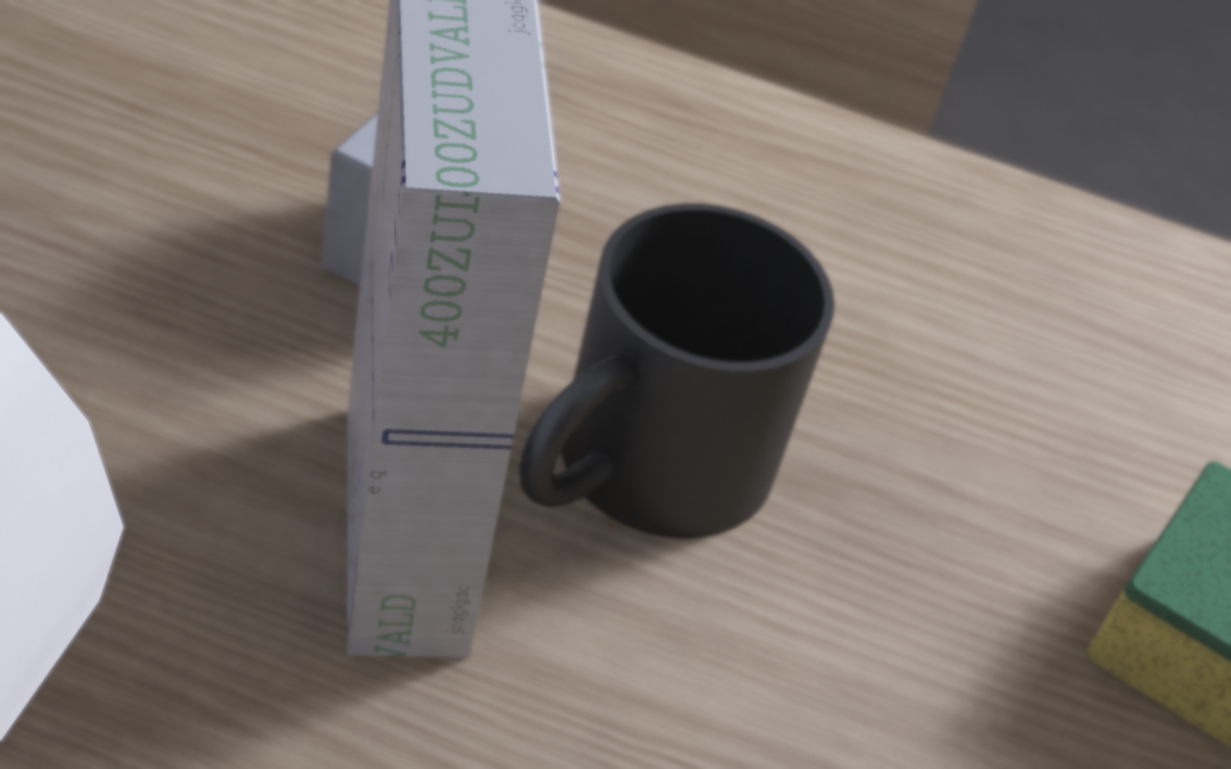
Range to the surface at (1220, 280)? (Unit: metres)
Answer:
0.707 meters
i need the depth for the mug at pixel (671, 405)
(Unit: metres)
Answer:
0.533 meters
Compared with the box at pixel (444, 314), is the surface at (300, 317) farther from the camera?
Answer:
yes
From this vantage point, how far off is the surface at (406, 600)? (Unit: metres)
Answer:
0.507 meters
